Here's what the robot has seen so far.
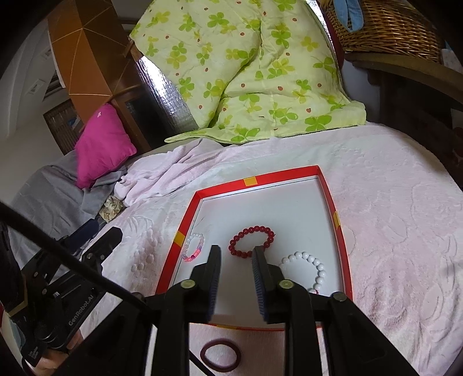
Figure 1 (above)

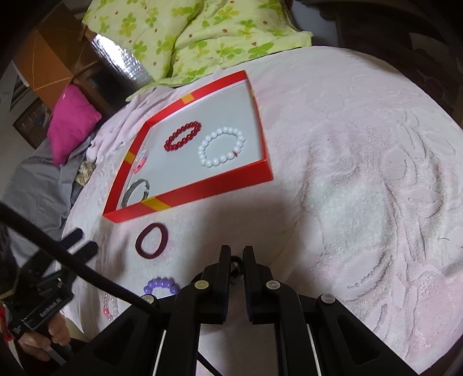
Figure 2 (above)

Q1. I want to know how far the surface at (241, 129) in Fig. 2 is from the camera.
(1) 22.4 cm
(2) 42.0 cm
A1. 1

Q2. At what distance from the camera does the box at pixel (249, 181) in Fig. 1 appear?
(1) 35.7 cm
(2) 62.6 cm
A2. 1

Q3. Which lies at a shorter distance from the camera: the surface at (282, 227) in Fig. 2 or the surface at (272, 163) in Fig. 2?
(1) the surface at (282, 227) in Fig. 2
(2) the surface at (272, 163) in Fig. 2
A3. 1

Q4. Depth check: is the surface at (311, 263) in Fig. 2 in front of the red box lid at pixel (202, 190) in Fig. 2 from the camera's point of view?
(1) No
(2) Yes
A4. 2

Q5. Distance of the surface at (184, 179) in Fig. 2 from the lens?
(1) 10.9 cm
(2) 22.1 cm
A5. 2

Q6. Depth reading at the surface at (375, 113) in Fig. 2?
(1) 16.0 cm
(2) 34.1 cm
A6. 1

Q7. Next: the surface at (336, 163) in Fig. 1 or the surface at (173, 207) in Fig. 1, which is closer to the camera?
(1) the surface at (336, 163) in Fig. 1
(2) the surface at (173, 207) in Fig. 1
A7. 1

